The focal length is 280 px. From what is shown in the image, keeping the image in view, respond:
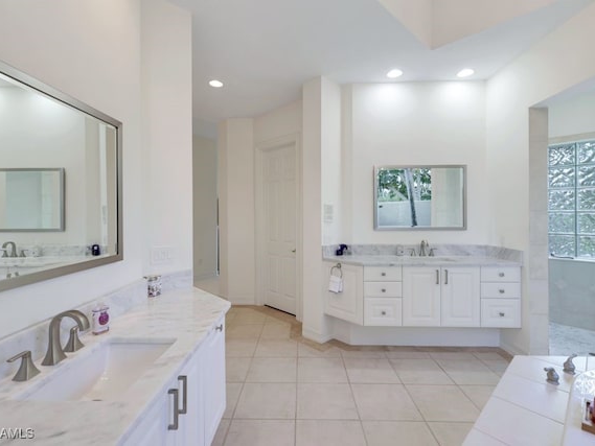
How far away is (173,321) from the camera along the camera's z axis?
1403 millimetres

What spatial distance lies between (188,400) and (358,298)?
195 centimetres

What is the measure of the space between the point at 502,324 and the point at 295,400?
209 centimetres

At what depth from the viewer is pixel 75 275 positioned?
127cm

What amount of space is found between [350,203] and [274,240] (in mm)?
1422

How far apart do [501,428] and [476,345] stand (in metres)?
2.62

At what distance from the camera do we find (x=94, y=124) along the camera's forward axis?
140 cm

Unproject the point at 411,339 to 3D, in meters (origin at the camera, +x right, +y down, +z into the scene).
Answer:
(1.22, 1.26, 3.04)

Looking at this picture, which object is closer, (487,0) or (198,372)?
(198,372)

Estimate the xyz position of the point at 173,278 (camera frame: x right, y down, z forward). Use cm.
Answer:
(-86, 38, 194)

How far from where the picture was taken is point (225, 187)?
14.2 feet

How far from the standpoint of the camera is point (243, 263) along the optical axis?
4324 mm

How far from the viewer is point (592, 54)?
6.65ft

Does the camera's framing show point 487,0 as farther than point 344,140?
No

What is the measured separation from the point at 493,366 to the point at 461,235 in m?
1.30

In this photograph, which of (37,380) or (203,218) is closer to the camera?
(37,380)

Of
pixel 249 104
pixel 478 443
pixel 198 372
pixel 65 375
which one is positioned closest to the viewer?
pixel 478 443

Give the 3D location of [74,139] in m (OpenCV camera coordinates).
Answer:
(-1.02, -0.38, 1.28)

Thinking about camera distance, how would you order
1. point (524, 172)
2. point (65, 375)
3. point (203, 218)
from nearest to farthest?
point (65, 375) < point (524, 172) < point (203, 218)

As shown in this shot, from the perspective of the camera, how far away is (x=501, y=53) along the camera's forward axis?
8.60 ft

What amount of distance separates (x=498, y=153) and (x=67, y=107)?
3562 mm

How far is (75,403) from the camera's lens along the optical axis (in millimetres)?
770

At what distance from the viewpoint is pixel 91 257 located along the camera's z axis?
1361 millimetres
